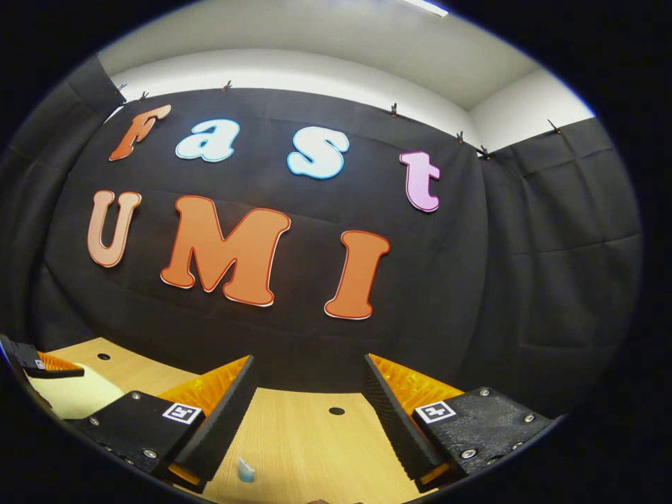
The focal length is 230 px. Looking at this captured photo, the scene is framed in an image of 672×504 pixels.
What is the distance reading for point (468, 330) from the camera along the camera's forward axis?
0.745 meters

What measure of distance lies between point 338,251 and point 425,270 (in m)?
0.319

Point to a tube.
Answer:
[246,470]

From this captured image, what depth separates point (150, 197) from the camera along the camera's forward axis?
0.510m

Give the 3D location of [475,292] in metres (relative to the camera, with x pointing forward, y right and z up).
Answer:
(0.754, 0.558, -0.175)

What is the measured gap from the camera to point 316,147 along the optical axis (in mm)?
659

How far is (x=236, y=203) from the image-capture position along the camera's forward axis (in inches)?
23.10

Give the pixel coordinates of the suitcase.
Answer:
(75, 396)

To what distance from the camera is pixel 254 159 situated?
614 mm

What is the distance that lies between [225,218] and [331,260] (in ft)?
1.096

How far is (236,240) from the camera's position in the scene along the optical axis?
577 millimetres

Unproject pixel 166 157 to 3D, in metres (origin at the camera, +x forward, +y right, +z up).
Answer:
(0.534, -0.558, 0.377)

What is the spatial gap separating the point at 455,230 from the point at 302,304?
62.9 cm

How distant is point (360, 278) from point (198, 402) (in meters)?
0.612

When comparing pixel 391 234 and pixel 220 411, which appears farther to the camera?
pixel 391 234

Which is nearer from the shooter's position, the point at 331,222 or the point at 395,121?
the point at 331,222

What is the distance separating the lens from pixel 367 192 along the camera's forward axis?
2.244 ft

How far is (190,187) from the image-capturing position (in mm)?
554
